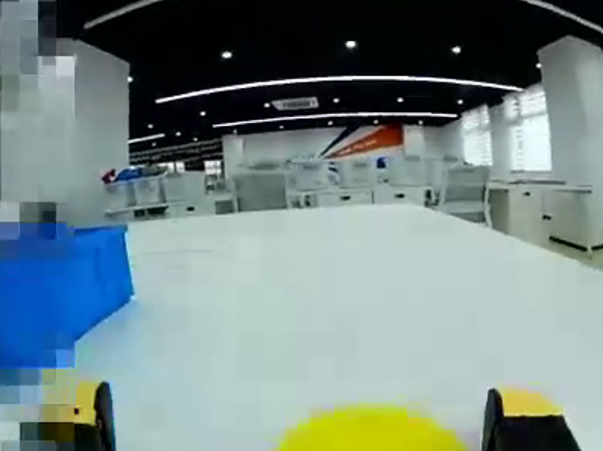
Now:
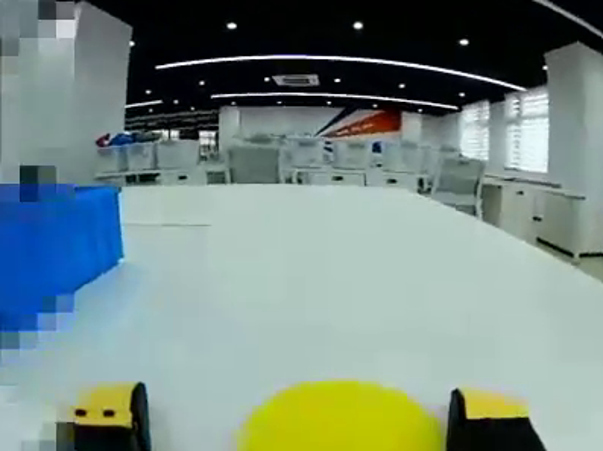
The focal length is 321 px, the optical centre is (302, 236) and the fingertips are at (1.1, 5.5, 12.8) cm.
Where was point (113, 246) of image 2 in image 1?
[122, 285]
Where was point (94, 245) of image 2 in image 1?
[103, 284]
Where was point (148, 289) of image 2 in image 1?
[159, 322]
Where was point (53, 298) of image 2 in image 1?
[68, 336]
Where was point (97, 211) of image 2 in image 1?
[104, 252]
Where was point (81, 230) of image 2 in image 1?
[89, 269]
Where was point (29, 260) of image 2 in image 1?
[41, 301]
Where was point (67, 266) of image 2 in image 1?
[77, 305]
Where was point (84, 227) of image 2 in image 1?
[92, 266]
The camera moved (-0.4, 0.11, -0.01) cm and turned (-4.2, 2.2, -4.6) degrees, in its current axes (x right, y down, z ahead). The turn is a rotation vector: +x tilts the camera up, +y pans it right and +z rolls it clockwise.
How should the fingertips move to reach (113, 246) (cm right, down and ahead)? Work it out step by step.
Same point in image 1: (122, 285)
Lens distortion: too large to triangulate
Depth: about 25.4 cm
Right of the camera: about -17.1 cm
Down from the camera: about 0.9 cm
From the fingertips = (right, down, depth) - fingertips = (-17.1, 0.9, 25.4) - (1.1, 5.5, 12.8) = (-18.2, -4.6, 12.6) cm
Would closing now pinch that exact spot? no
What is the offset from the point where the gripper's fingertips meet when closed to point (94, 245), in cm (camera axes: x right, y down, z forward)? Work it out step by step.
Same point in image 1: (103, 284)
Lens distortion: too large to triangulate
Depth: about 22.6 cm
Right of the camera: about -17.2 cm
Down from the camera: about 0.7 cm
From the fingertips = (right, down, depth) - fingertips = (-17.2, 0.7, 22.6) - (1.1, 5.5, 12.8) = (-18.3, -4.8, 9.8) cm
Would closing now pinch that exact spot? no
